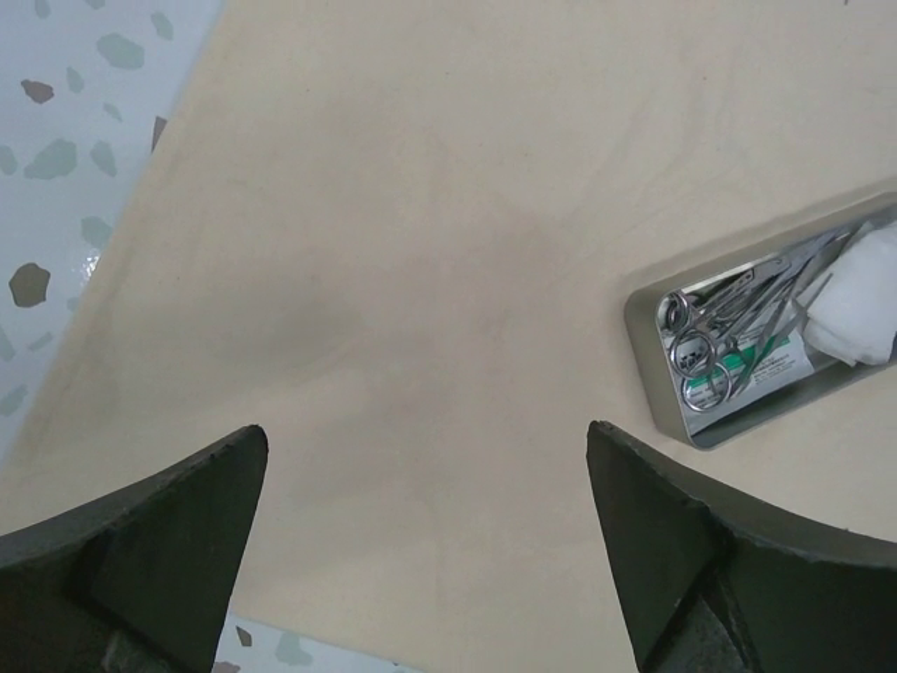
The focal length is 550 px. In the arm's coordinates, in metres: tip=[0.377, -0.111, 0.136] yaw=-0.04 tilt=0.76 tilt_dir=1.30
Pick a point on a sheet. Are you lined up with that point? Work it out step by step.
Sheet: pixel (419, 209)
Going straight down, the gripper lands at: (384, 364)
Error right in the picture ≈ 0.017 m
Error up in the picture ≈ 0.076 m
Picture right, in the arm's axes = (cos(yaw), sin(yaw)) = (cos(-0.04), sin(-0.04)) = (0.999, -0.040)
Picture up, in the arm's axes = (-sin(yaw), cos(yaw)) = (0.040, 0.999)
Move = error right · picture right + error up · picture up = 0.017 · (0.999, -0.040) + 0.076 · (0.040, 0.999) = (0.020, 0.075) m
Target = tip + move = (0.377, -0.111) + (0.020, 0.075) = (0.397, -0.036) m
Distance to move = √(0.020² + 0.075²) = 0.078 m
Lined up (within 0.02 m)? 0.078 ≥ 0.02, so no
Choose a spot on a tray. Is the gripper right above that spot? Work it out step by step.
Tray: pixel (648, 325)
Going straight down, the gripper lands at: (384, 364)
Error right in the picture ≈ 0.133 m
Error up in the picture ≈ 0.018 m
Picture right, in the arm's axes = (cos(yaw), sin(yaw)) = (cos(-0.04), sin(-0.04)) = (0.999, -0.040)
Picture up, in the arm's axes = (-sin(yaw), cos(yaw)) = (0.040, 0.999)
Move = error right · picture right + error up · picture up = 0.133 · (0.999, -0.040) + 0.018 · (0.040, 0.999) = (0.134, 0.013) m
Target = tip + move = (0.377, -0.111) + (0.134, 0.013) = (0.511, -0.098) m
Distance to move = √(0.134² + 0.013²) = 0.135 m
Lined up (within 0.02 m)? 0.135 ≥ 0.02, so no
